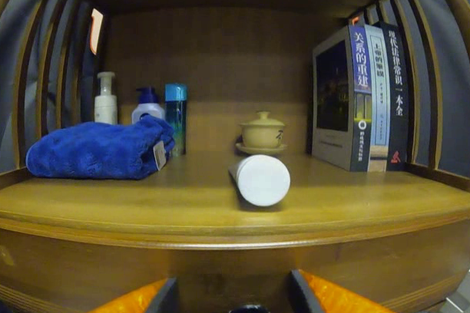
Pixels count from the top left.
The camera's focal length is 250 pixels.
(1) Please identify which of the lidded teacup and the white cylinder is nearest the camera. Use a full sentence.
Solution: Looking at the lidded teacup and the white cylinder, the camera sits closer to the white cylinder.
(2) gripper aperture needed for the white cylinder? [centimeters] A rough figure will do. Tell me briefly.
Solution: The breadth of the white cylinder is about 4 cm.
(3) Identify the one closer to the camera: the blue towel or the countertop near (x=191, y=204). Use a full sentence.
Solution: Comparing the blue towel and the countertop, the smaller distance from the camera belongs to the countertop.
